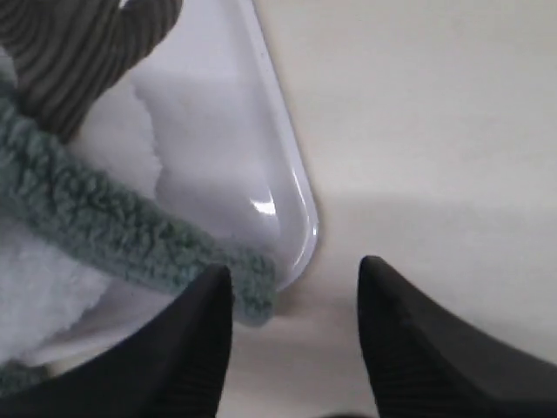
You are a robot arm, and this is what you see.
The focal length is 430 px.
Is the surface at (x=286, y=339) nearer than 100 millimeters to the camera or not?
no
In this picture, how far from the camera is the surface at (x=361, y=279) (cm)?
11.3 centimeters
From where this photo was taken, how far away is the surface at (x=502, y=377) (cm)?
6.0 centimeters
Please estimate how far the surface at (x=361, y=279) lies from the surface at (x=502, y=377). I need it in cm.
5.3 centimeters
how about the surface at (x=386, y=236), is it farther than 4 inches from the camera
yes
